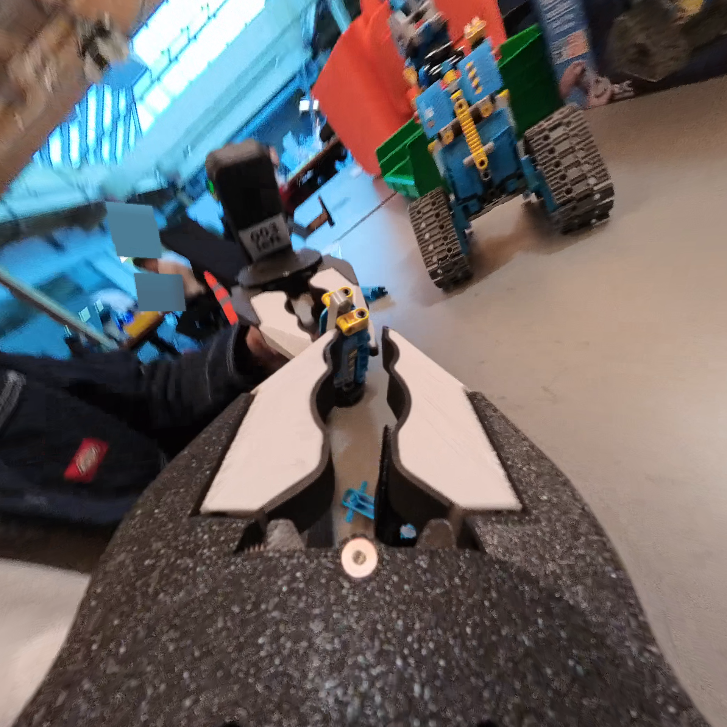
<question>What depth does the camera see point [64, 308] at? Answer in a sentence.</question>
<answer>The estimated depth of point [64, 308] from the camera is 447.9 centimeters.</answer>
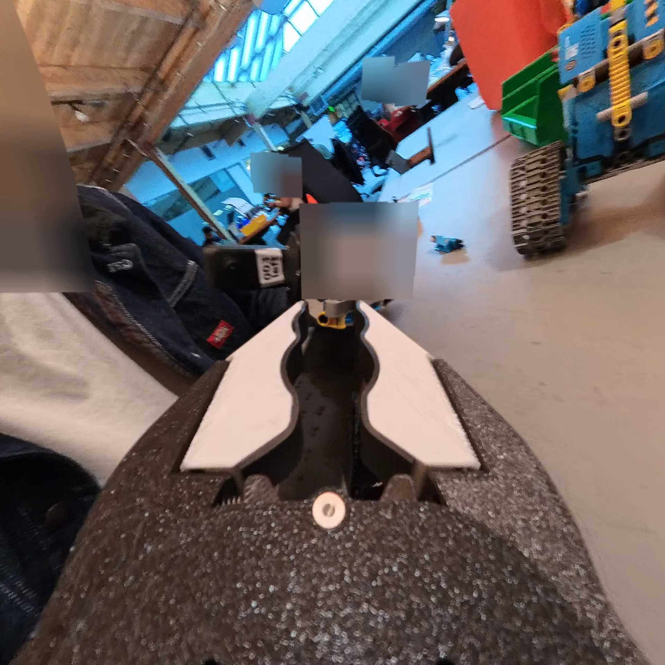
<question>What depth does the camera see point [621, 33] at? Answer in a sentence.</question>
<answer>The estimated depth of point [621, 33] from the camera is 19.4 centimeters.</answer>
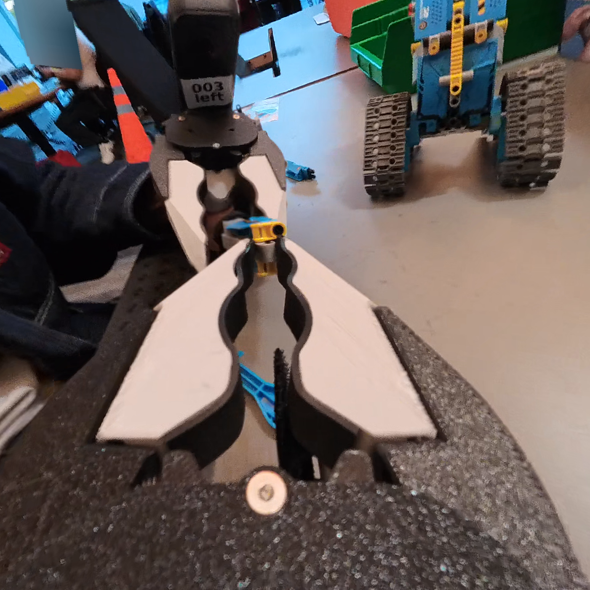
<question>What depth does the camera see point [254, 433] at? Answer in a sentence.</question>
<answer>The estimated depth of point [254, 433] from the camera is 22.1 centimeters.</answer>
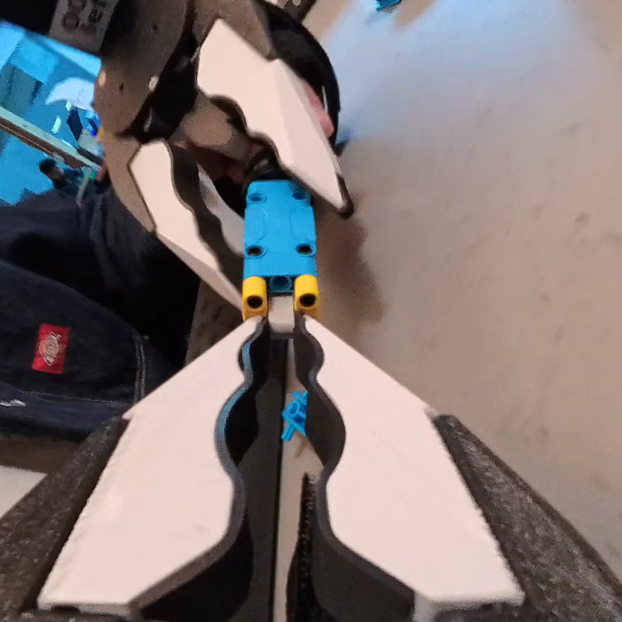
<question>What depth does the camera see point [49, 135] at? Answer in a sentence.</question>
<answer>The estimated depth of point [49, 135] from the camera is 506.4 centimeters.</answer>
